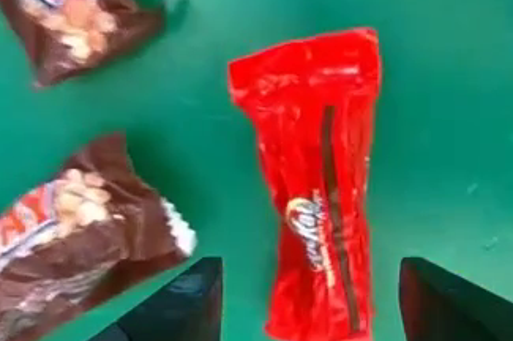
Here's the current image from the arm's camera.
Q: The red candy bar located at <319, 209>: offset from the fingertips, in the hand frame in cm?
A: Left 0.0 centimetres, up 1.0 centimetres and forward 1.9 centimetres
